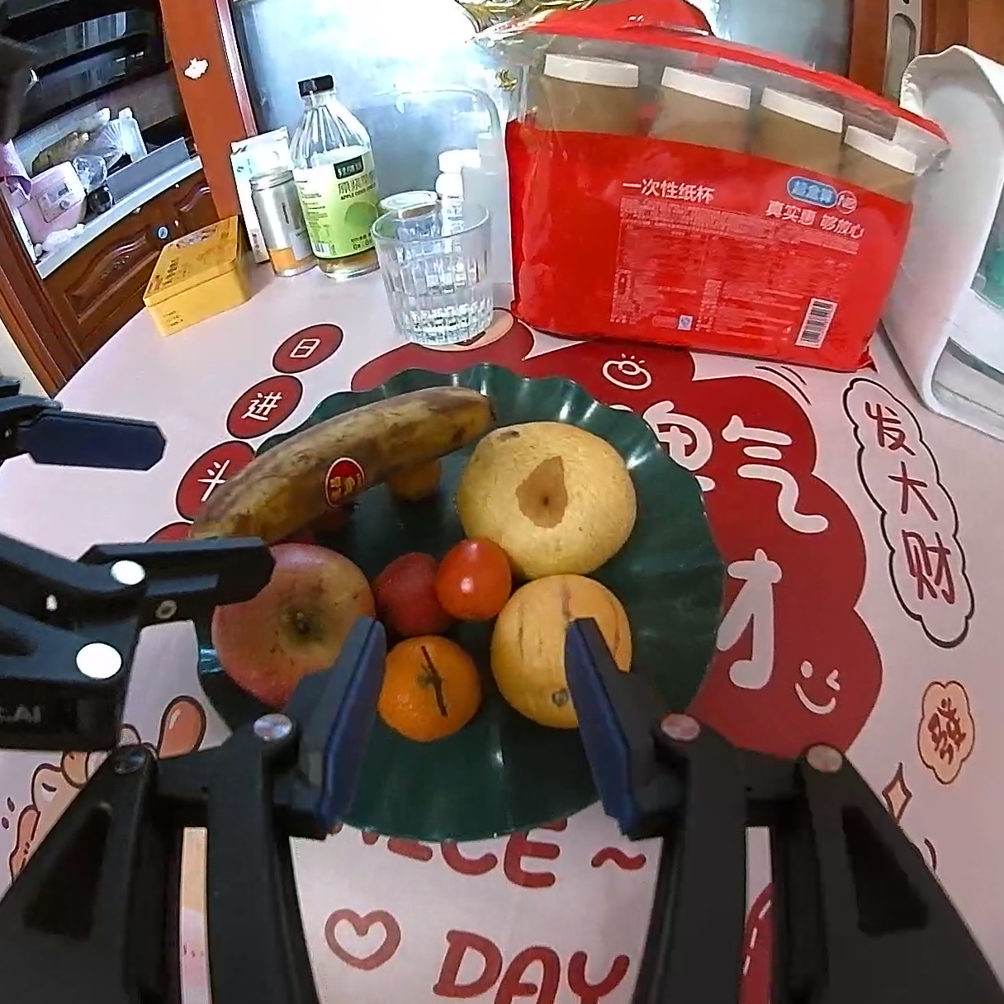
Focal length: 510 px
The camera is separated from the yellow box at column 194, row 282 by 39.3 cm.
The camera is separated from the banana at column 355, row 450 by 20.6 cm.
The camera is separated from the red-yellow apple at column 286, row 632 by 16.2 cm.
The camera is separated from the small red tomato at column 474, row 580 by 17.9 cm.
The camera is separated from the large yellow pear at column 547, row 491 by 19.5 cm.
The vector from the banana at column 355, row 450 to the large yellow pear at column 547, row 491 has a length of 8.1 cm.
